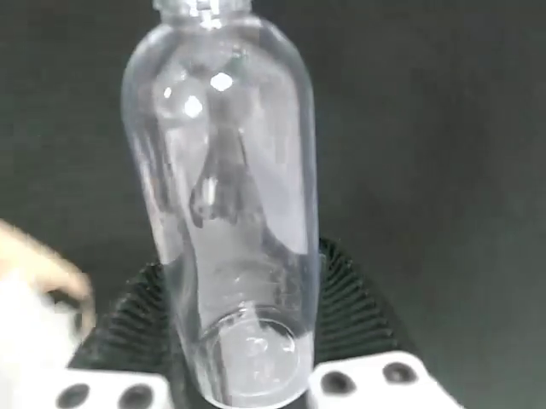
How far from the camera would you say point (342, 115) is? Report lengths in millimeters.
172
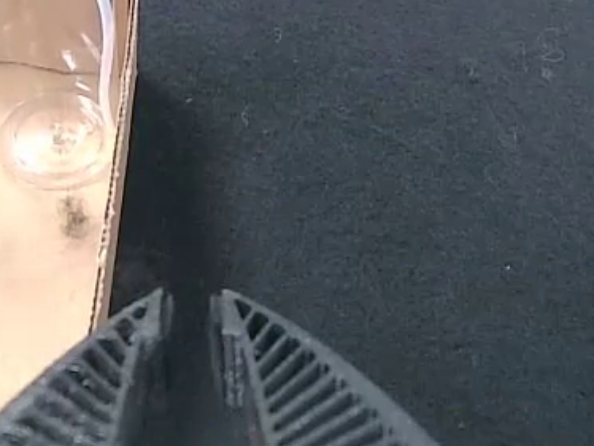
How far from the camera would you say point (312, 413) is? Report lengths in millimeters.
104
